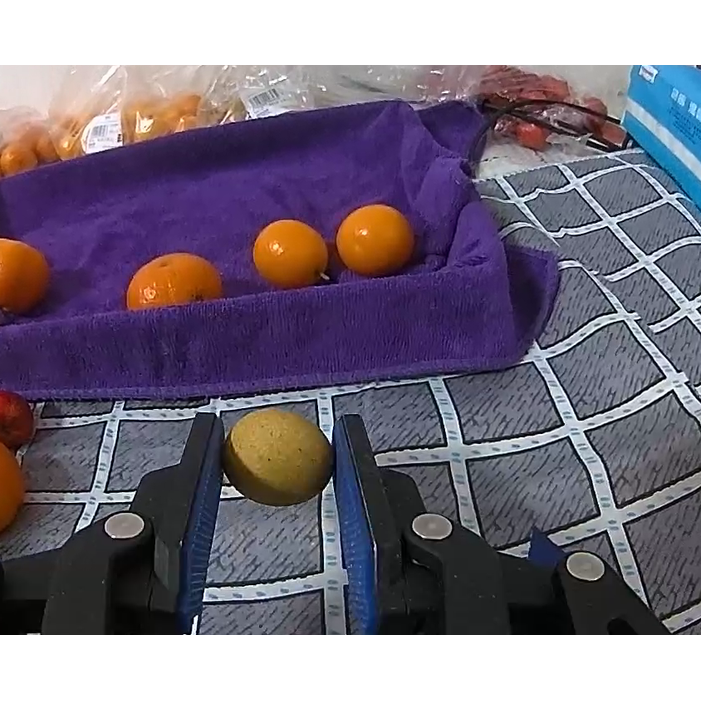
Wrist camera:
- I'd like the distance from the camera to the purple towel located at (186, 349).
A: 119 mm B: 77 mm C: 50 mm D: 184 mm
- D
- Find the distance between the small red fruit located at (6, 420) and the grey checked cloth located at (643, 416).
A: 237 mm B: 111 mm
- A
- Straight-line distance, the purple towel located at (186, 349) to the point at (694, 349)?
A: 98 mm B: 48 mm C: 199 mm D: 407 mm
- C
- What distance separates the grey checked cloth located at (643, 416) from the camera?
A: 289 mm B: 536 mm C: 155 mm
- C
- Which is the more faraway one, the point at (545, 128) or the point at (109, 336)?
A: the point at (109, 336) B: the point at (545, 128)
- B
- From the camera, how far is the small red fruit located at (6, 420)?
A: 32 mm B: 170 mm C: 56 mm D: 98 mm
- B
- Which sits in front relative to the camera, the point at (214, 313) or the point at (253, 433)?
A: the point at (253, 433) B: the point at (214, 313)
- A
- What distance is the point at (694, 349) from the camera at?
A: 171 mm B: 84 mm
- A
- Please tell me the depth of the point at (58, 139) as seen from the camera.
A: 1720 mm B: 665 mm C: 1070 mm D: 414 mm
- D
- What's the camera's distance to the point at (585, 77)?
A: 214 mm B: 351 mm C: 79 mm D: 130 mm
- B
